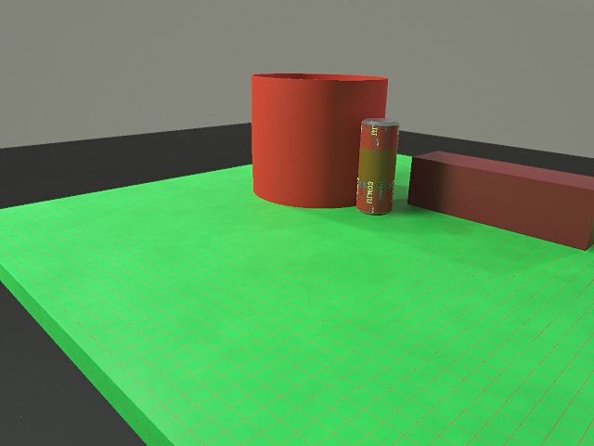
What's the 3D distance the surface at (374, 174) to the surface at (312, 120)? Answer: About 11.6 cm
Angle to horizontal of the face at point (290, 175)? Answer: About 89 degrees
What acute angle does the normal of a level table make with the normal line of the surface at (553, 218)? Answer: About 90 degrees
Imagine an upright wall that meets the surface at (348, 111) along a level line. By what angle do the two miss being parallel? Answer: About 0 degrees
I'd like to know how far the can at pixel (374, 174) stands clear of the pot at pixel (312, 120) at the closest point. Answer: About 0.5 cm
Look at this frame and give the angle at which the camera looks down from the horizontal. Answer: About 19 degrees
